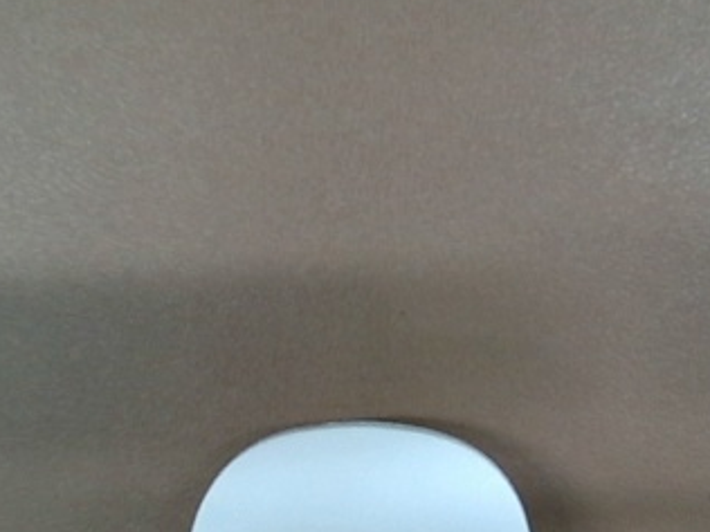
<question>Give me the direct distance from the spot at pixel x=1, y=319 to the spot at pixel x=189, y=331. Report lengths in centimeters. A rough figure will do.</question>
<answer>3 centimeters</answer>
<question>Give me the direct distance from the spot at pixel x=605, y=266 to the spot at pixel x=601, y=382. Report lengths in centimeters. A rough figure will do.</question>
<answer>2 centimeters</answer>
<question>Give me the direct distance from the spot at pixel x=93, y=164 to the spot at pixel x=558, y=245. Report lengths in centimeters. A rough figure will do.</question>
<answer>8 centimeters</answer>
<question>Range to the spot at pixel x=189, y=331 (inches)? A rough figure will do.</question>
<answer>6 inches</answer>
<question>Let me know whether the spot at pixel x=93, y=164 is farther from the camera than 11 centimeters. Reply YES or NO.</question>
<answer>YES</answer>
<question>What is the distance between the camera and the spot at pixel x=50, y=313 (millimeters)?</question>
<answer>155 millimeters</answer>
